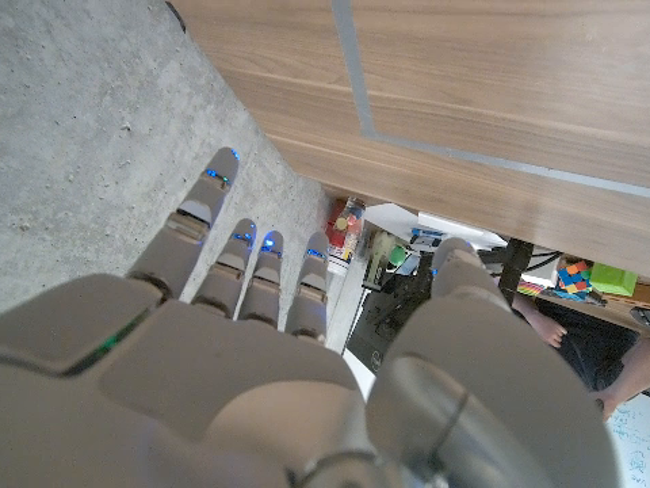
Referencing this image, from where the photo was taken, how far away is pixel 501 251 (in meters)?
0.674

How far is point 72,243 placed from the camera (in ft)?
1.073

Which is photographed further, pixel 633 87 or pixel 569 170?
pixel 569 170

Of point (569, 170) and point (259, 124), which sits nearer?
point (569, 170)

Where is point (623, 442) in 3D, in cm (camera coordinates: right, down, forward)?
(157.3, 97.0, 161.8)

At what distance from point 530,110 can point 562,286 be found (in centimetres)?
61.9

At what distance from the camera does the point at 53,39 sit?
0.267m

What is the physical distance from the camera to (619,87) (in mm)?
242

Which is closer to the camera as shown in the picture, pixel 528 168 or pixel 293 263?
pixel 528 168

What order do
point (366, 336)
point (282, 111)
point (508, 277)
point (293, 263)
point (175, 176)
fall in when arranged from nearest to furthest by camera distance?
point (175, 176), point (282, 111), point (508, 277), point (293, 263), point (366, 336)

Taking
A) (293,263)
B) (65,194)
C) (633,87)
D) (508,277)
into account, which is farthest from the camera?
(293,263)

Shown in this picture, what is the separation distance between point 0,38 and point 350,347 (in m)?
1.254

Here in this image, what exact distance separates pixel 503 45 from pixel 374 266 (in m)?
0.965

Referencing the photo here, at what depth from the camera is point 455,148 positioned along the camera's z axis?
0.395 metres

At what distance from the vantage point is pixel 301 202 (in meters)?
0.855

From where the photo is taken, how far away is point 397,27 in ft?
0.867

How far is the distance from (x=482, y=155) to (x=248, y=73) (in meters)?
0.325

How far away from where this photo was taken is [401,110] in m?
0.366

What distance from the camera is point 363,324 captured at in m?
1.244

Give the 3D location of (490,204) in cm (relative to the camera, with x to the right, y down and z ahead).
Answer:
(26.9, -6.0, 50.1)

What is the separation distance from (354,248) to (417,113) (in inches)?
31.53

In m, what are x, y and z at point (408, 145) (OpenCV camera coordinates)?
(0.116, -0.128, 0.430)

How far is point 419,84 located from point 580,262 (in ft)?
2.166
